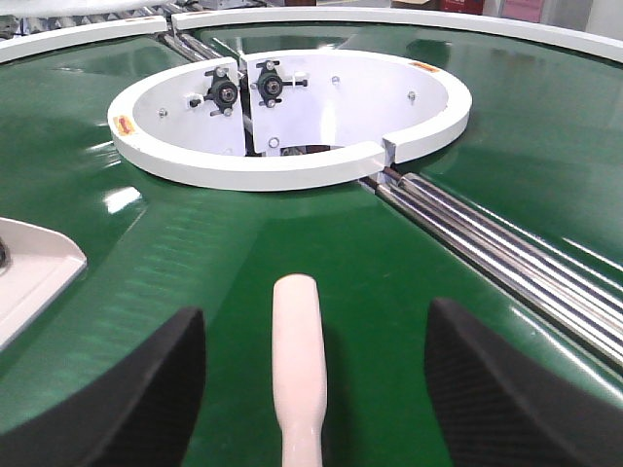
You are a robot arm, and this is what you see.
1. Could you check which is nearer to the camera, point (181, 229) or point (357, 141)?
point (181, 229)
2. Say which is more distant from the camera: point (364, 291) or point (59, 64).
point (59, 64)
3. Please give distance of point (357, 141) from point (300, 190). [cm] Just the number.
53.8
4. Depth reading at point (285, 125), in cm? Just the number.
118.9
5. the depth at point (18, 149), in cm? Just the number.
77.4
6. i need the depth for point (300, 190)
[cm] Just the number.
66.1
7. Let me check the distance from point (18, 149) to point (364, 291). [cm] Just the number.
62.2
